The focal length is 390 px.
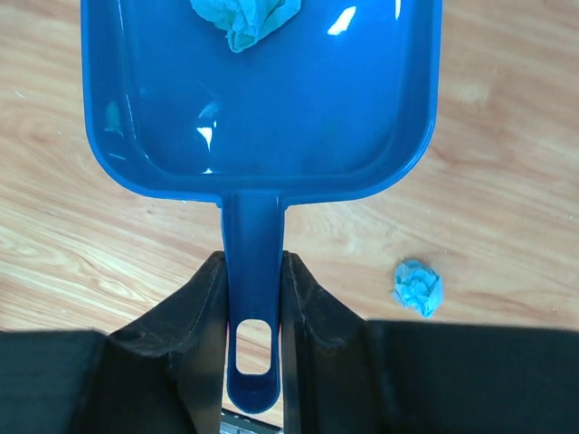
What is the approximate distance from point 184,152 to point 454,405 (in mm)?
131

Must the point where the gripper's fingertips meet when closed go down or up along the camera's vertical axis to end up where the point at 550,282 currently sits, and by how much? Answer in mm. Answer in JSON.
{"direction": "down", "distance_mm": 30}

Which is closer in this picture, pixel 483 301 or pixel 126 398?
pixel 126 398

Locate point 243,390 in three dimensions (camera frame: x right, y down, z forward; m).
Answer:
(-0.016, 0.058, 0.130)

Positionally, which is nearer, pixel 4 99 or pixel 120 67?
pixel 120 67

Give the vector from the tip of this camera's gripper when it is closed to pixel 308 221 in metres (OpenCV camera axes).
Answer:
(0.034, -0.014, 0.140)

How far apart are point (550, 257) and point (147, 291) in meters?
0.301

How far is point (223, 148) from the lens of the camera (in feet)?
0.477

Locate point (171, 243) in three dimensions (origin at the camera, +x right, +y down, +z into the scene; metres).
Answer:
(-0.091, 0.021, 0.292)

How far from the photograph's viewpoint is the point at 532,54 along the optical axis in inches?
10.37

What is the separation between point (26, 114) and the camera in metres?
0.271

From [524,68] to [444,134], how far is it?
63 millimetres

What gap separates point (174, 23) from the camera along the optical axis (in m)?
0.141

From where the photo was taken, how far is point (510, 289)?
0.299 metres

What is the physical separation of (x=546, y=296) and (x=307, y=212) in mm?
185

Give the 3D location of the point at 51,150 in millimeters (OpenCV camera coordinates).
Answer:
(-180, -50, 276)

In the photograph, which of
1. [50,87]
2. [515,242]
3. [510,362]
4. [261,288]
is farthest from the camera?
[515,242]

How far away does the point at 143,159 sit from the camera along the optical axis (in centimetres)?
14.2

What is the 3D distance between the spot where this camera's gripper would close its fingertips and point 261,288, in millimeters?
23

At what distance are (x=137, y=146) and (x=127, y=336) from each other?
0.092m

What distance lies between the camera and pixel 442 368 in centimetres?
3.3

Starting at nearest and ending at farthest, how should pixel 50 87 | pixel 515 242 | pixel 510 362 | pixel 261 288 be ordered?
1. pixel 510 362
2. pixel 261 288
3. pixel 50 87
4. pixel 515 242

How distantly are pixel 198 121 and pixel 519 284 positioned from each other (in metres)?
0.267

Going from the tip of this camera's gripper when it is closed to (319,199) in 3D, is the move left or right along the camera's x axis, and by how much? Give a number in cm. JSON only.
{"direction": "right", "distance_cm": 3.0}

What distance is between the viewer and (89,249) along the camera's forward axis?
293 mm

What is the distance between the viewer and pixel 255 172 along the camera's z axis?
0.146m

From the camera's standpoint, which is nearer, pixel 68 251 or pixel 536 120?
pixel 536 120
